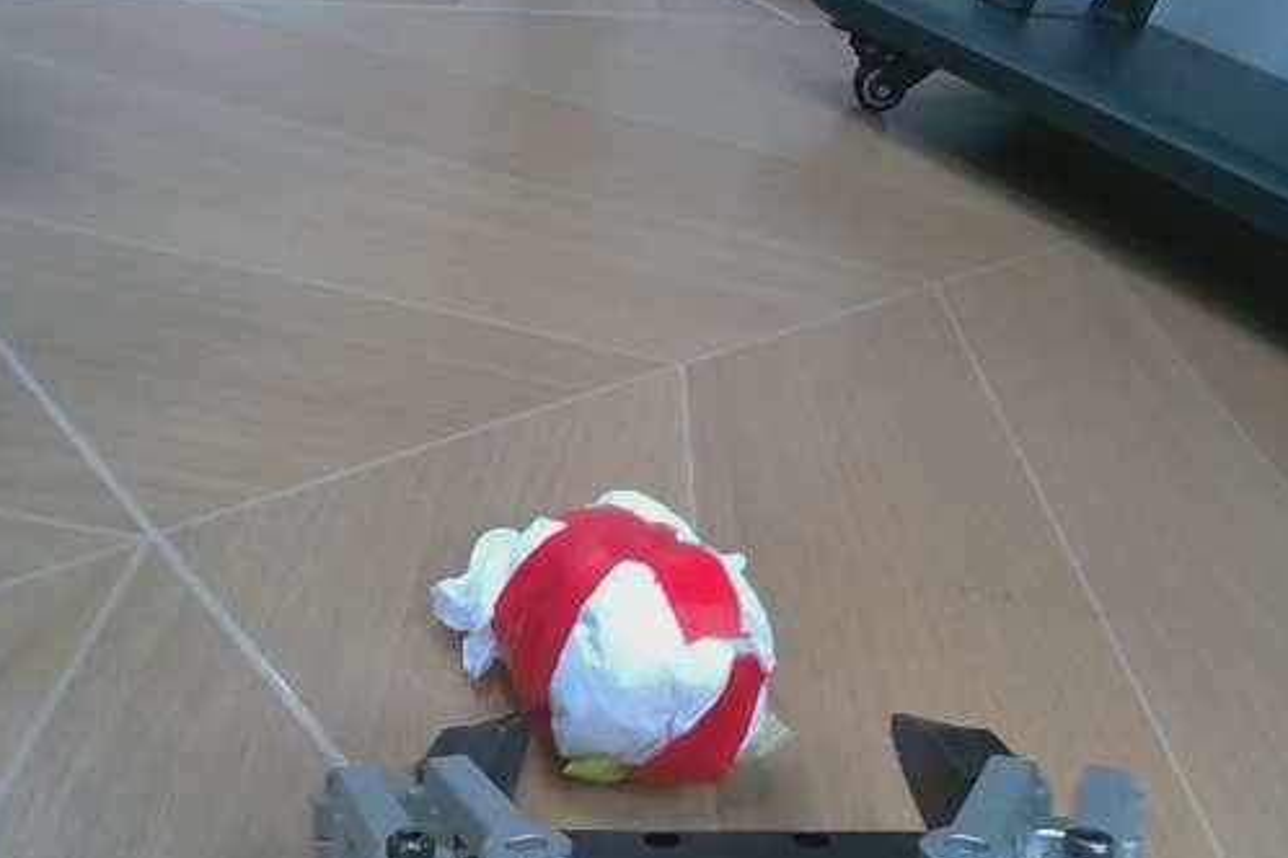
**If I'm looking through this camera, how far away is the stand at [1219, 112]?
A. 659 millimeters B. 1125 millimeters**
A

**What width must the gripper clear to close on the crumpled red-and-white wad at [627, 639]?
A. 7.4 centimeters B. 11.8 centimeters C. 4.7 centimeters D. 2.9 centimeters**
A

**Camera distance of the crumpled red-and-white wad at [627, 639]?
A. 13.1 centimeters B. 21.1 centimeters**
B

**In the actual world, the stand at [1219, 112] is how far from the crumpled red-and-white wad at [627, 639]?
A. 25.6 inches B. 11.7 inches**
A

